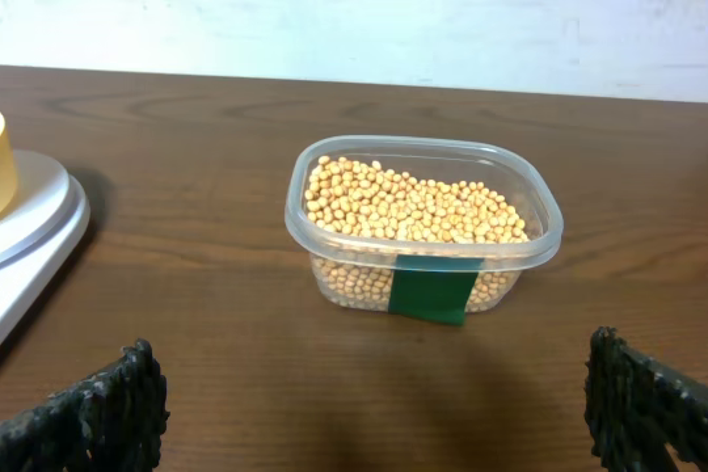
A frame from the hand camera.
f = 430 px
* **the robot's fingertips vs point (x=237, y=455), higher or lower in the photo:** higher
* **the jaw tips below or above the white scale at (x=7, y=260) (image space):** below
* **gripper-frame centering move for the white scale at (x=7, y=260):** 21.5 cm left, 4.7 cm down
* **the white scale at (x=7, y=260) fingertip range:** 26.5 cm
